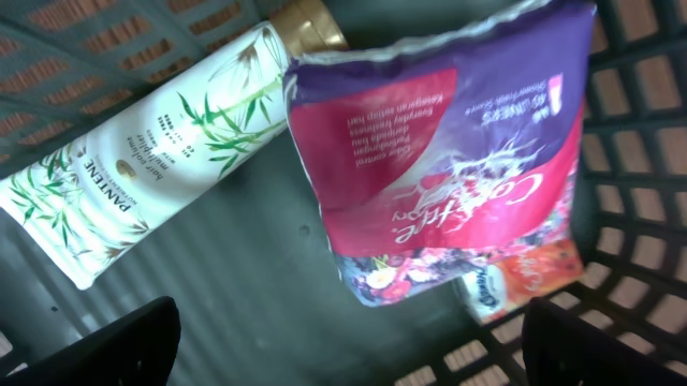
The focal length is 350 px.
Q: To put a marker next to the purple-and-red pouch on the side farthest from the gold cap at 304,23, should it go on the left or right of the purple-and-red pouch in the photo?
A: right
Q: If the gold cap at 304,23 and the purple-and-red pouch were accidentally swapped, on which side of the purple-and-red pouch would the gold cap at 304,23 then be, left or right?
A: right
